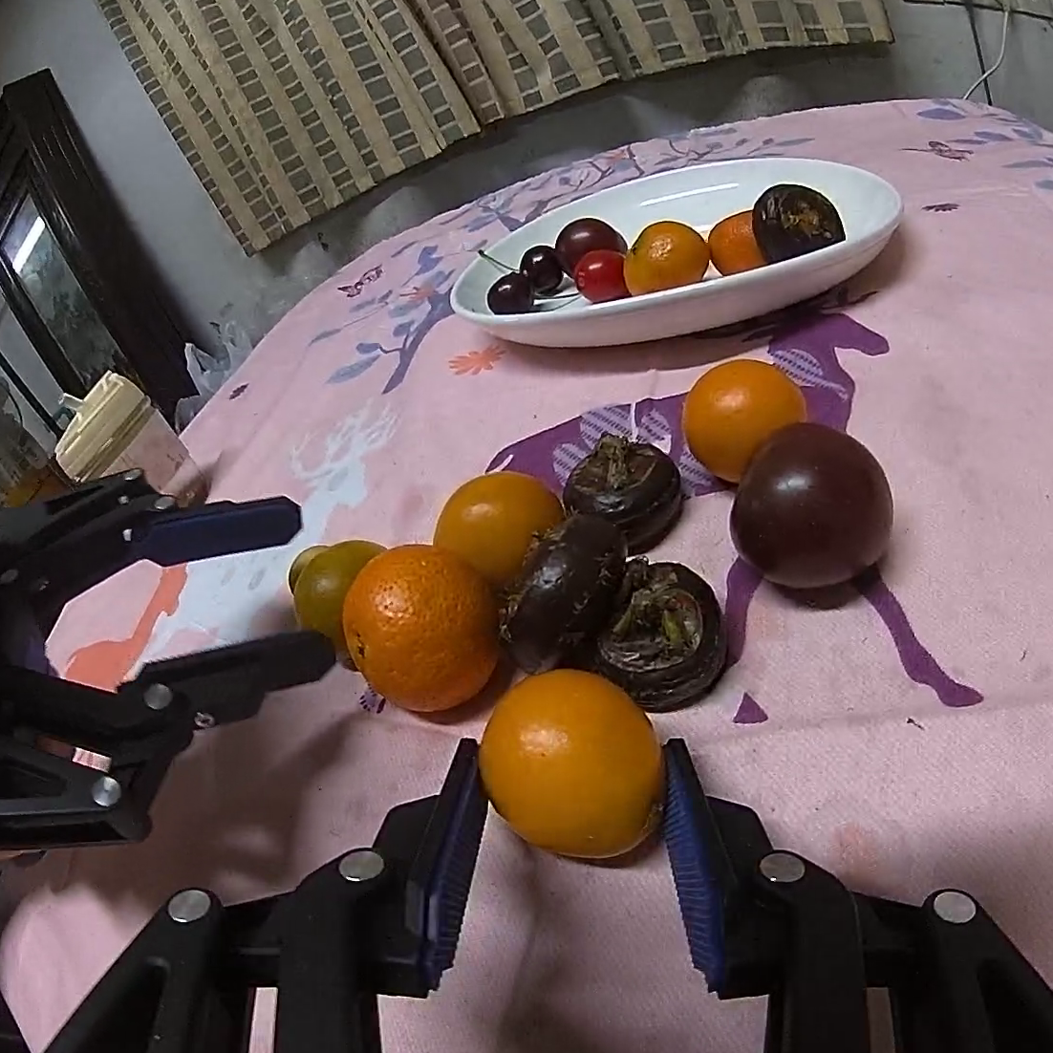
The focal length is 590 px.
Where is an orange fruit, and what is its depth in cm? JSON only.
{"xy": [572, 774], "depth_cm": 10.0}
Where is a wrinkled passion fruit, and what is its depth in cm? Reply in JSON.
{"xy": [626, 481], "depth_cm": 16.6}
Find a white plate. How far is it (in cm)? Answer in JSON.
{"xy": [695, 196], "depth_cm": 33.1}
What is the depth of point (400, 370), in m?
0.34
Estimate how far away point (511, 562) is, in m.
0.16
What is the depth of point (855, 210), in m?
0.24
